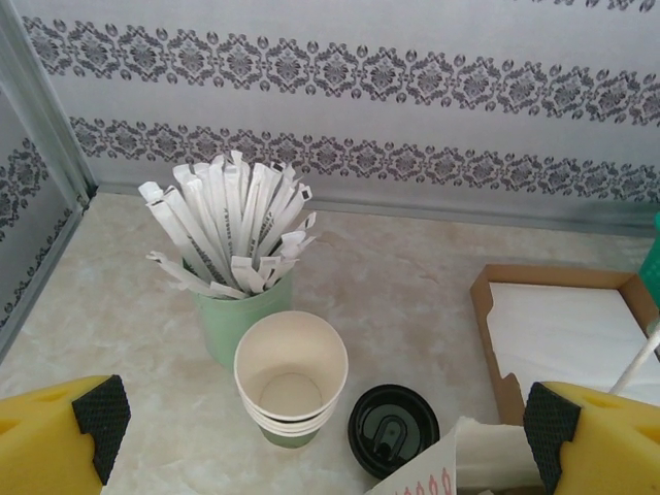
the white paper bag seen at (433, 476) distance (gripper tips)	0.142 metres.
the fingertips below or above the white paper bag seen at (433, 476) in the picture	Above.
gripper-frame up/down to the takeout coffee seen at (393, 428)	0.276 metres down.
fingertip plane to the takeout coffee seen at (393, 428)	0.226 metres.
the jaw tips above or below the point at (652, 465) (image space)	Above.
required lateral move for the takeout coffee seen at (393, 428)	Right.
